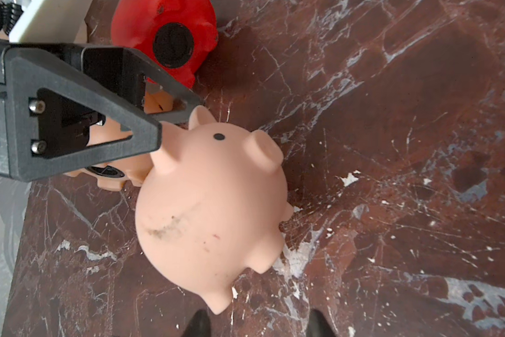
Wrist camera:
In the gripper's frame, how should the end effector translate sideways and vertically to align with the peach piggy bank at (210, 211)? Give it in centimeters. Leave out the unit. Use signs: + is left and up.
[2.7, -2.5]
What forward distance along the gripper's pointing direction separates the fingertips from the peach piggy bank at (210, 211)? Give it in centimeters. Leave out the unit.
8.3
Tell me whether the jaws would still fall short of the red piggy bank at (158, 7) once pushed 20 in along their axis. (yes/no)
no
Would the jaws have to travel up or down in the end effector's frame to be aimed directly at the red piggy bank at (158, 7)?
up
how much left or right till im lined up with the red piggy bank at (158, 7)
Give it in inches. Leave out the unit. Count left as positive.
3.6
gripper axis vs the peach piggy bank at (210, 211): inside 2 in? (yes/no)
yes
